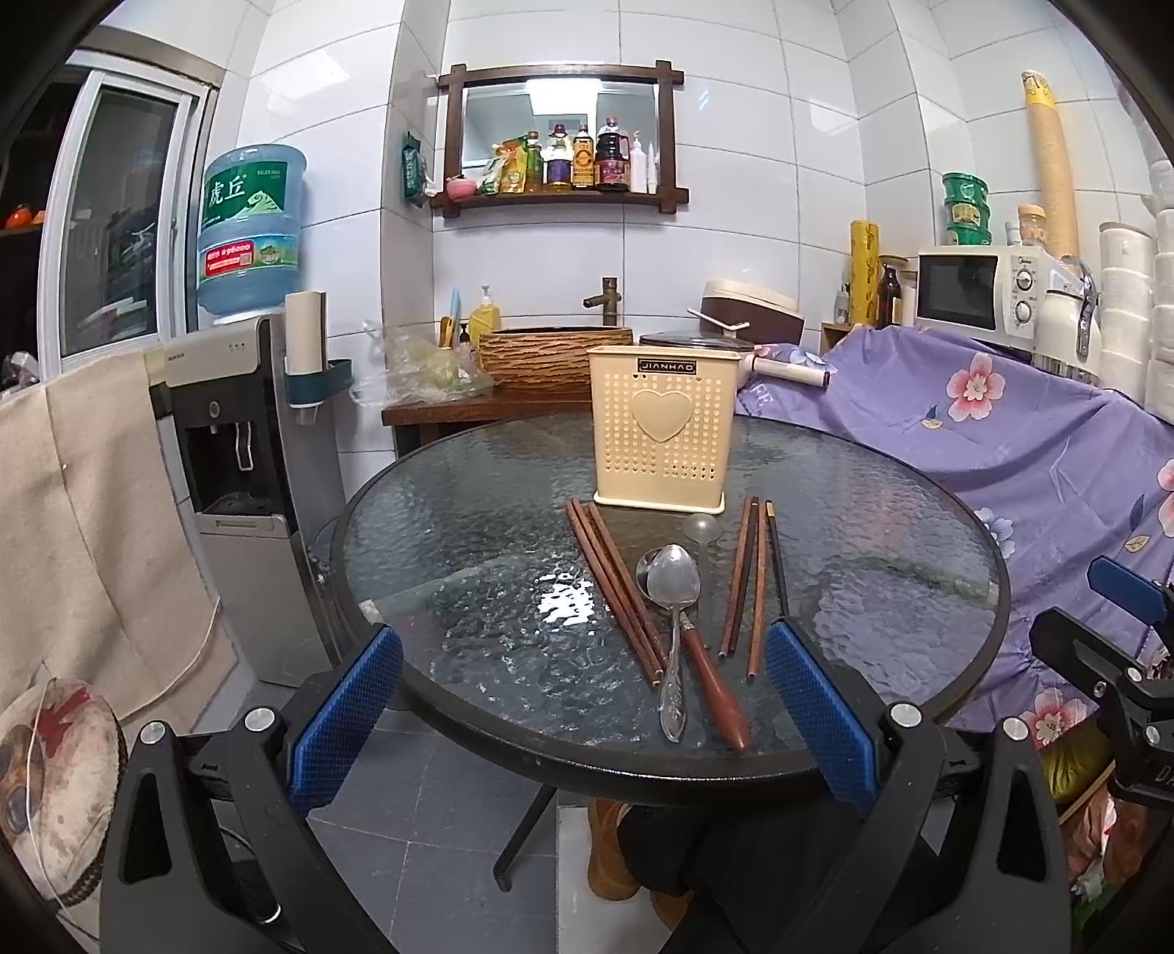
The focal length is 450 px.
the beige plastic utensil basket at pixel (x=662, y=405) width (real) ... 130 mm.
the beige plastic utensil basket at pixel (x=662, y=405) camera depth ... 404 mm.
